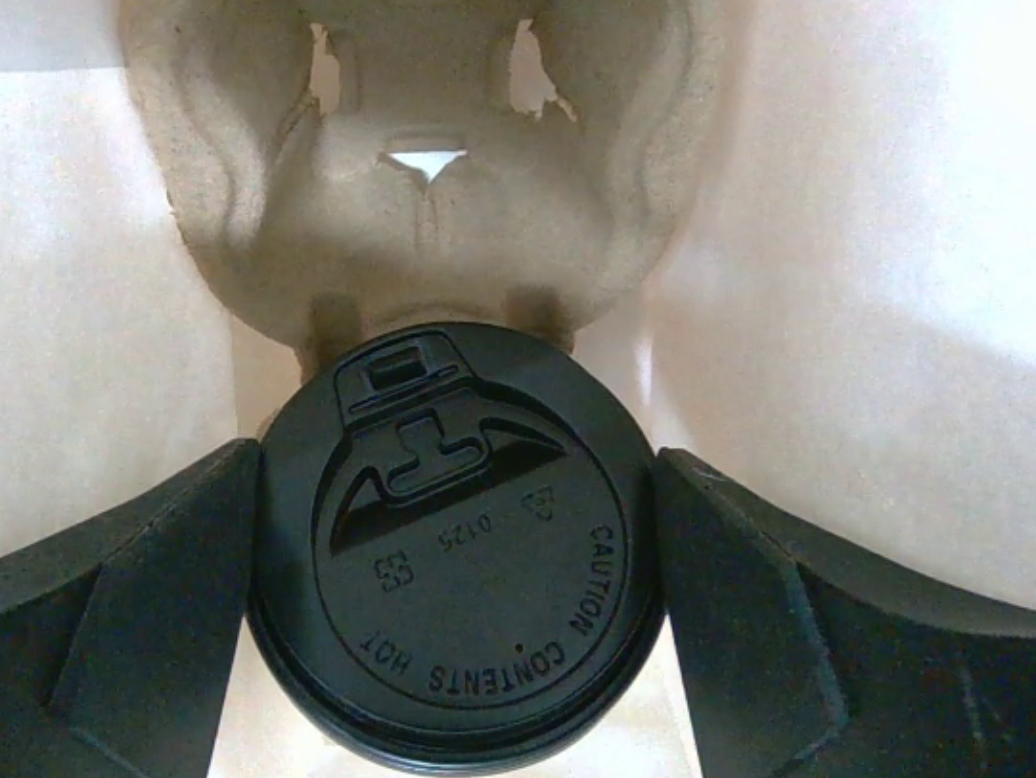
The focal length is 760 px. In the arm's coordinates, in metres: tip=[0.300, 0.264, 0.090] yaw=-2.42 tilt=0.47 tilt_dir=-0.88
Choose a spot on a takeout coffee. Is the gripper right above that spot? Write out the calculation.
Takeout coffee: at (456, 524)
Spot straight below the gripper: (456, 462)
Offset right in the picture: about 0.001 m
Offset up in the picture: about 0.001 m
Picture right, in the arm's axes = (cos(yaw), sin(yaw)) = (cos(-2.42), sin(-2.42)) = (-0.751, -0.661)
Picture up, in the arm's axes = (-sin(yaw), cos(yaw)) = (0.661, -0.751)
Move = offset right * picture right + offset up * picture up = 0.001 * (-0.751, -0.661) + 0.001 * (0.661, -0.751) = (0.000, -0.001) m
Target = tip + move = (0.300, 0.264) + (0.000, -0.001) = (0.300, 0.263) m
Distance to move = sqrt(0.000^2 + (-0.001)^2) = 0.001 m
Lined up (within 0.02 m)? 0.001 < 0.02, so yes
